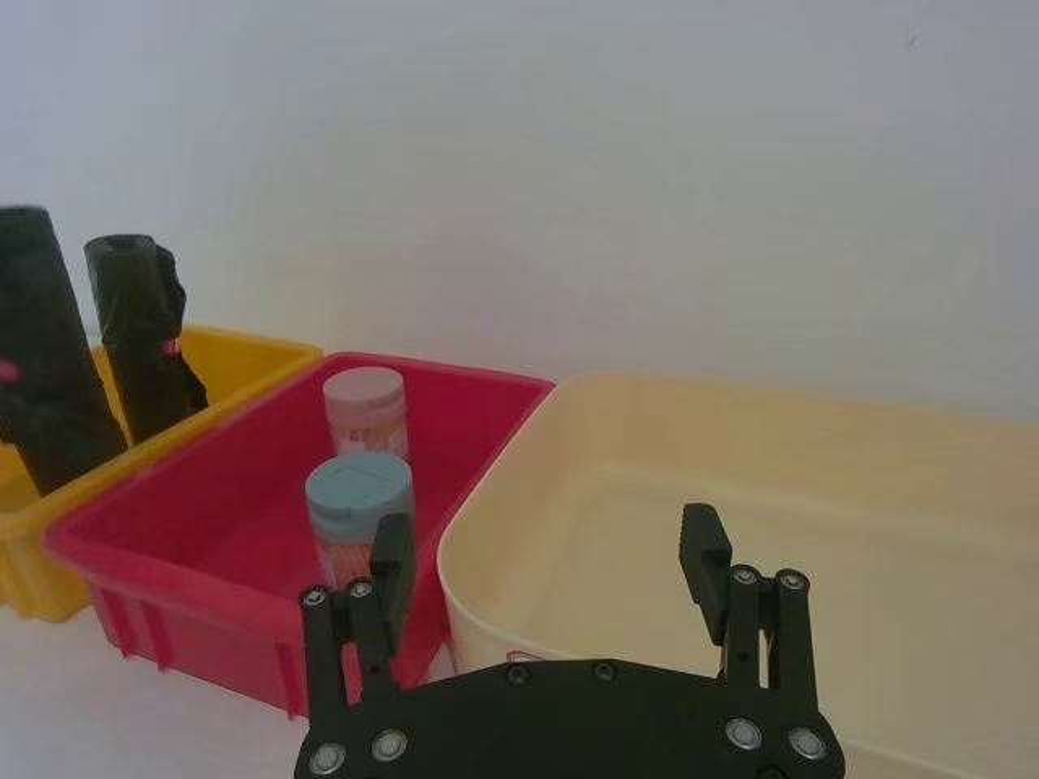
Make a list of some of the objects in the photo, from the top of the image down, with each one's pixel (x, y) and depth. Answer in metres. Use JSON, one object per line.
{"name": "black plastic roll", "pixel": [140, 299], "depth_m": 0.408}
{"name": "yellow plastic bin", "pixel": [236, 370], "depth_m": 0.514}
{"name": "jar with pink lid", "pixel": [366, 406], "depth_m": 0.381}
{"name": "black plastic roll", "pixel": [54, 408], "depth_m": 0.323}
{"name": "jar with blue lid", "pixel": [348, 495], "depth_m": 0.289}
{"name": "beige plastic bin", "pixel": [914, 533], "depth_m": 0.394}
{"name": "red plastic bin", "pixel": [198, 563], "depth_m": 0.365}

